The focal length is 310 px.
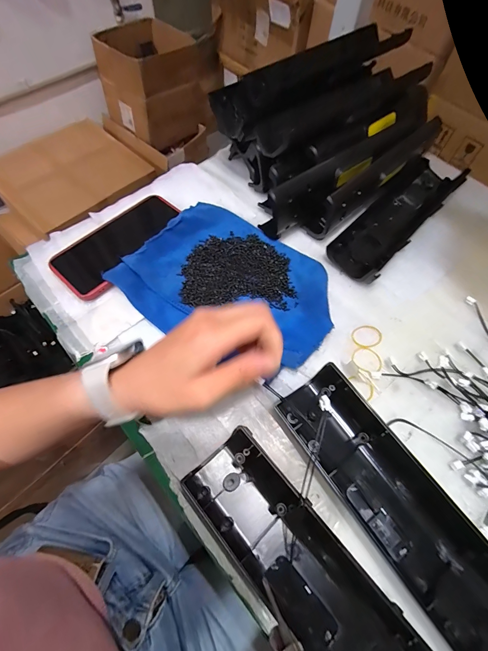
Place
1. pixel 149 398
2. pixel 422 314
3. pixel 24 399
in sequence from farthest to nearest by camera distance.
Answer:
pixel 422 314, pixel 24 399, pixel 149 398

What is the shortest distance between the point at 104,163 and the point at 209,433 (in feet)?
5.428

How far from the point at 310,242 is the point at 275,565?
34.2cm

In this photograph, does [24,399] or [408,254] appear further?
[408,254]

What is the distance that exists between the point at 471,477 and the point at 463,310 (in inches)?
7.23

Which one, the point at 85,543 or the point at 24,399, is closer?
the point at 24,399

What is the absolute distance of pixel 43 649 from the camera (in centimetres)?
20.4

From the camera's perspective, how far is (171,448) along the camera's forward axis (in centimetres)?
28.6

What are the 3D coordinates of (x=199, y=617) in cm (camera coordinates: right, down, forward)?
(-5.5, 35.6, 37.5)

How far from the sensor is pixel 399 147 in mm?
387

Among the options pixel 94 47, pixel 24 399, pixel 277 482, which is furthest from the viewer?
pixel 94 47

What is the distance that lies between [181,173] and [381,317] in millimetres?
334

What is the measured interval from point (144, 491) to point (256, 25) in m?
1.594

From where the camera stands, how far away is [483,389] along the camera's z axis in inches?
12.10

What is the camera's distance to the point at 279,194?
345mm

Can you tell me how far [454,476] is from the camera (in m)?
0.279

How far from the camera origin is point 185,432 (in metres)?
0.288

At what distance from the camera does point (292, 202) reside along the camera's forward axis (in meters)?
0.356

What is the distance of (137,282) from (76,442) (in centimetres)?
58.1

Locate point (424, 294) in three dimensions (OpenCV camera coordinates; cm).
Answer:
(21.6, -3.7, 36.9)

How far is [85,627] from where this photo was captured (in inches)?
9.49

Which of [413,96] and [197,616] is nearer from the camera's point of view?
[197,616]

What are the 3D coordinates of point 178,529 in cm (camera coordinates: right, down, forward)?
(-9.2, 28.8, 43.3)
